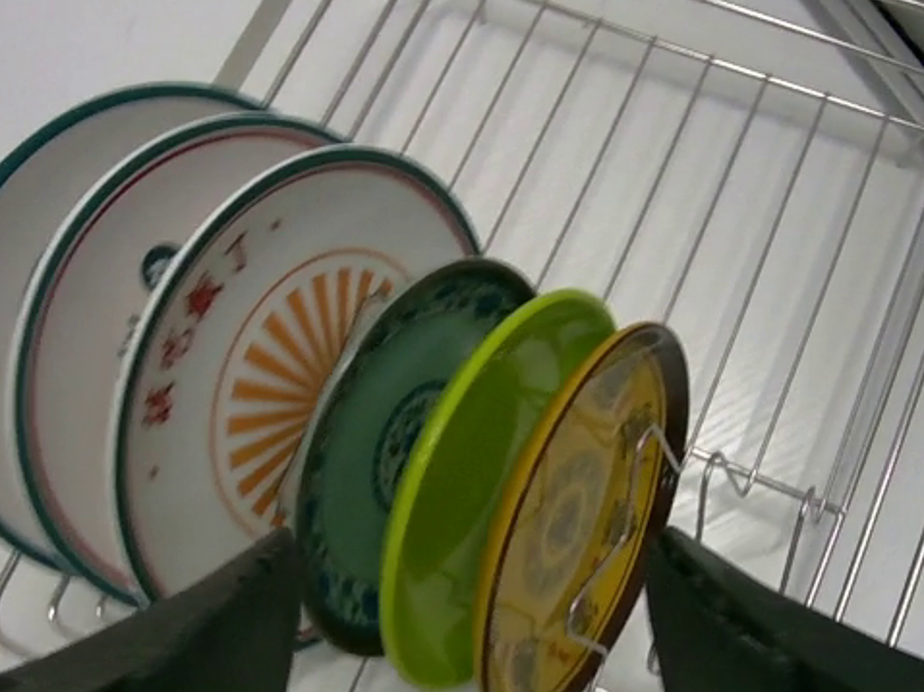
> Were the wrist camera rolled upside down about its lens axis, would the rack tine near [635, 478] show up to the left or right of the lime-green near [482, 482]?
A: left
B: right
A
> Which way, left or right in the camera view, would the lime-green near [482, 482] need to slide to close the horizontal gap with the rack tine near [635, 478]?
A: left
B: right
B
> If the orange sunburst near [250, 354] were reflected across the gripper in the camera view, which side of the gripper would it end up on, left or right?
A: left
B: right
B
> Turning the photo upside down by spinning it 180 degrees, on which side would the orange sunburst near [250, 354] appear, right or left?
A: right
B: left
A
